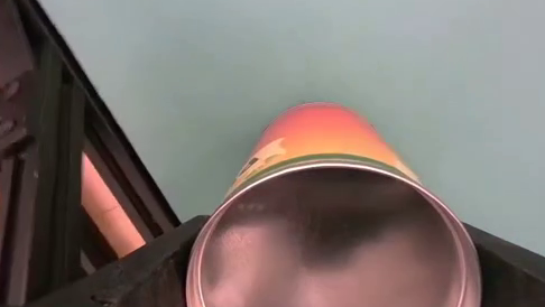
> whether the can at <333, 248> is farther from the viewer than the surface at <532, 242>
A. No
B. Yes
A
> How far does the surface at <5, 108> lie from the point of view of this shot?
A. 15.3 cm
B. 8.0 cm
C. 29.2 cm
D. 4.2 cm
A
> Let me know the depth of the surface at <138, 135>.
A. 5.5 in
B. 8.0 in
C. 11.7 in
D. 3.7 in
B
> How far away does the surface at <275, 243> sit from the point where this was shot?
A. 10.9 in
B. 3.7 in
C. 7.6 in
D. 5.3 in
B
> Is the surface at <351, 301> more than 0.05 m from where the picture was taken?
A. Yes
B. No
A
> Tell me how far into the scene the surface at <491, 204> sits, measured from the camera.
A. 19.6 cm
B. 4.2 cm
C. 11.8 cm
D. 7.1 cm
A
